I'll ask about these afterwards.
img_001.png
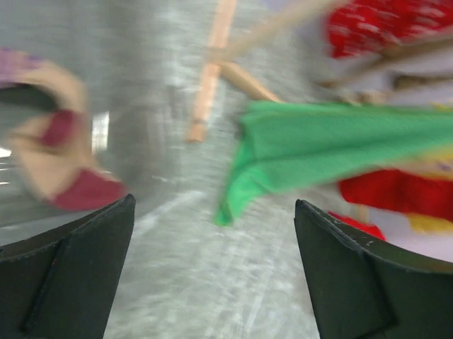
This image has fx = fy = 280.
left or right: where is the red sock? Right
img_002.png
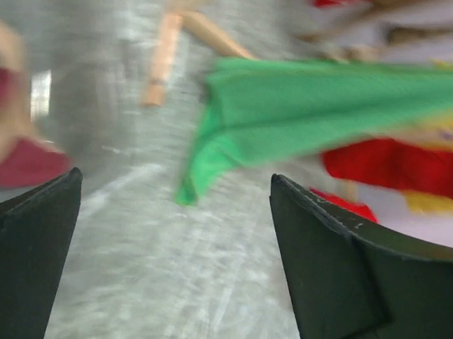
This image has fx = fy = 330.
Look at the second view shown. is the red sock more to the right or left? Right
